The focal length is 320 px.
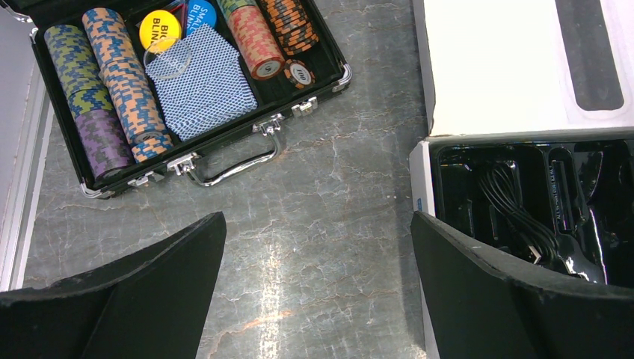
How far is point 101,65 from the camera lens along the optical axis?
33.4cm

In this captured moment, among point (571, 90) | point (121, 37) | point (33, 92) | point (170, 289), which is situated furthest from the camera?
point (33, 92)

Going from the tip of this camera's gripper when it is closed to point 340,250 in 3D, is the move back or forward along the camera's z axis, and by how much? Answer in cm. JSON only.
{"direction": "forward", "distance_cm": 19.3}

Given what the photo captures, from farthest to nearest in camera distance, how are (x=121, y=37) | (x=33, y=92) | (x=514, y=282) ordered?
(x=33, y=92) → (x=121, y=37) → (x=514, y=282)

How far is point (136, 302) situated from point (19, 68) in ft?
1.512

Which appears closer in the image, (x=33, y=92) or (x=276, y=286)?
(x=276, y=286)

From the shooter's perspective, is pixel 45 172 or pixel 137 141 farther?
pixel 45 172

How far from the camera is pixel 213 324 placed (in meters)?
0.332

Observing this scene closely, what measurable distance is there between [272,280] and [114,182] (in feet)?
0.611

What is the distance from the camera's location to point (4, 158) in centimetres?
36.3

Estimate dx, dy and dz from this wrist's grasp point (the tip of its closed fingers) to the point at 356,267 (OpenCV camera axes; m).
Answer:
(0.037, 0.072, 0.190)

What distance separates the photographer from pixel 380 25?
1.259 ft

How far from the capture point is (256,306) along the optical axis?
1.098ft

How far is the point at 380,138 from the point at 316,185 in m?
0.088

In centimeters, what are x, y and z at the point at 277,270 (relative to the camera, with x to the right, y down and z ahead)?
(-4.7, 9.4, 34.0)

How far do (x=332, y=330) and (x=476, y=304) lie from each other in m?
0.270

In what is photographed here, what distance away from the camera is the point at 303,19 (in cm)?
34.4

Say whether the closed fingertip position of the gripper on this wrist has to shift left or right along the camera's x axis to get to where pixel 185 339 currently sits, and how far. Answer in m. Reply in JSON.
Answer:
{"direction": "left", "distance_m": 0.043}

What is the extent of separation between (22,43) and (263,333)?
0.434 metres

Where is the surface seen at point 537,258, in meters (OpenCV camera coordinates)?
(0.192, 0.069, 0.286)

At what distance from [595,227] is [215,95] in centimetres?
39.6

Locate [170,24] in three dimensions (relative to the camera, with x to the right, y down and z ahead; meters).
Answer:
(-0.171, -0.176, 0.361)

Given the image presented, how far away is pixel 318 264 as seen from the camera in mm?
341

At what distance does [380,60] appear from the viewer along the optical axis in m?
0.377

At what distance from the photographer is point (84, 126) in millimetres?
320

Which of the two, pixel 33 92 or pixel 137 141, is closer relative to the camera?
pixel 137 141

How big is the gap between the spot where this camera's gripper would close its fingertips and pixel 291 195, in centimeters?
20.6
